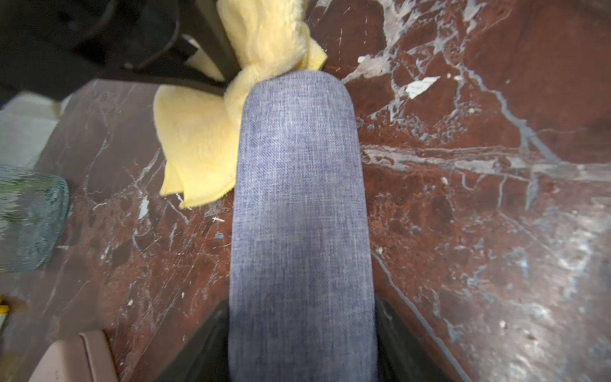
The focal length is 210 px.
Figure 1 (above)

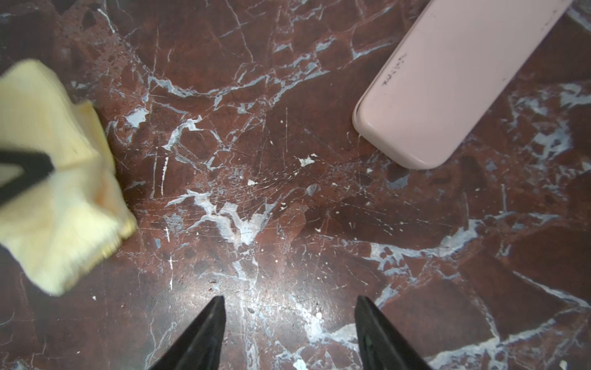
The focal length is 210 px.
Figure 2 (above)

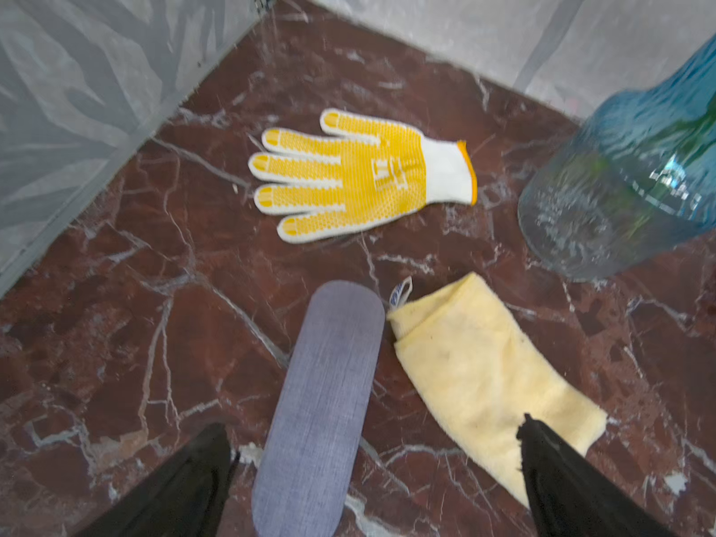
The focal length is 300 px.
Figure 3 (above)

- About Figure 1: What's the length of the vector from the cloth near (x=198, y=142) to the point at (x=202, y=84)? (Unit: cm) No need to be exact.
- 4 cm.
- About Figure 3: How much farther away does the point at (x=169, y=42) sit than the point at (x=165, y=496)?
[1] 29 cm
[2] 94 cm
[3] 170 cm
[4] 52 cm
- 1
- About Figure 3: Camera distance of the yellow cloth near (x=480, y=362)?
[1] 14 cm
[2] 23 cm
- 2
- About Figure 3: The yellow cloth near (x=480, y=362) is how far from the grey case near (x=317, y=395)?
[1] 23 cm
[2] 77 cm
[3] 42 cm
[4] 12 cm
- 4
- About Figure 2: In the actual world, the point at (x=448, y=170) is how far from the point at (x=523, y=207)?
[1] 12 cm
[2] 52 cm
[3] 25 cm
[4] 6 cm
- 4
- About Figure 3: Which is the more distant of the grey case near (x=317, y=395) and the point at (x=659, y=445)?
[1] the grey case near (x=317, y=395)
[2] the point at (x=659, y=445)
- 2
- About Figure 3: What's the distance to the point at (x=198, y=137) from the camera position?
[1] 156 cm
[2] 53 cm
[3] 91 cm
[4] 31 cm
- 4
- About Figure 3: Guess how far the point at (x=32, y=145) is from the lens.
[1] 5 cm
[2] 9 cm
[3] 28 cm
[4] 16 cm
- 3
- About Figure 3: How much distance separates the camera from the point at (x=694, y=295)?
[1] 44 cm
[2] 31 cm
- 2
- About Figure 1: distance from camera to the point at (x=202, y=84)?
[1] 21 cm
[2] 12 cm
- 2
